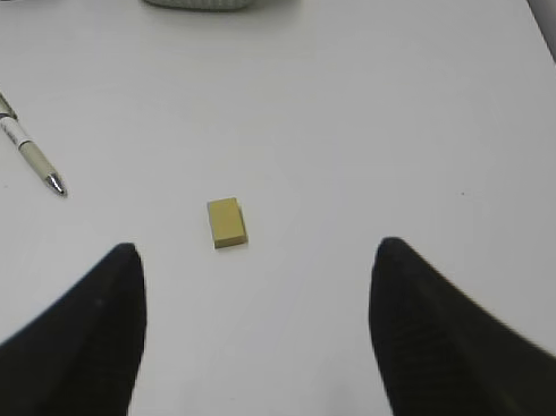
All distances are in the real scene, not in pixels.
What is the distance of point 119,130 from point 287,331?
20.5 cm

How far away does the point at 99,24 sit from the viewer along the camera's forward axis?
0.499 metres

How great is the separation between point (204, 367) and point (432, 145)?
238 millimetres

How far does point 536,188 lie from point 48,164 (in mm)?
357

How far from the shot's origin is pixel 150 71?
468mm

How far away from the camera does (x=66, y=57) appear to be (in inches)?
18.66

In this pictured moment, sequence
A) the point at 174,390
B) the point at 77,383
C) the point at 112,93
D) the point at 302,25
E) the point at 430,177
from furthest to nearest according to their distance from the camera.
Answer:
the point at 302,25 > the point at 112,93 > the point at 430,177 > the point at 174,390 > the point at 77,383

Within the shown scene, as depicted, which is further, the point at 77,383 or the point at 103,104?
the point at 103,104

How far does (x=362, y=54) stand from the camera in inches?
19.23

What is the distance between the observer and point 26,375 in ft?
0.240

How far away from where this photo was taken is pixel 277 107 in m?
0.451

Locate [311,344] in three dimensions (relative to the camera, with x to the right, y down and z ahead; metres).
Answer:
(0.020, 0.082, 0.346)

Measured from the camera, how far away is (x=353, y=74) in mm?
475

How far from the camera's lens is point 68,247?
1.227 feet

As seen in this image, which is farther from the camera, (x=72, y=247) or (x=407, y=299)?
(x=72, y=247)

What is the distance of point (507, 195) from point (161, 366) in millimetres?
268

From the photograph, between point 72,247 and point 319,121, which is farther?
point 319,121

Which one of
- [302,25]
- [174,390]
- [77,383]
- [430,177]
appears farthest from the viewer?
[302,25]

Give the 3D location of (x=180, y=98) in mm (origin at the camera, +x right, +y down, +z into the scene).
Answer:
(-80, -91, 453)

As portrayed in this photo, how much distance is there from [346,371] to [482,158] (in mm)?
200

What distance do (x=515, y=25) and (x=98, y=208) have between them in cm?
40.6

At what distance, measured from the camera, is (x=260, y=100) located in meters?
0.454

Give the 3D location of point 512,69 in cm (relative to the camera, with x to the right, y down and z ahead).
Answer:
(20.3, -12.0, 48.4)
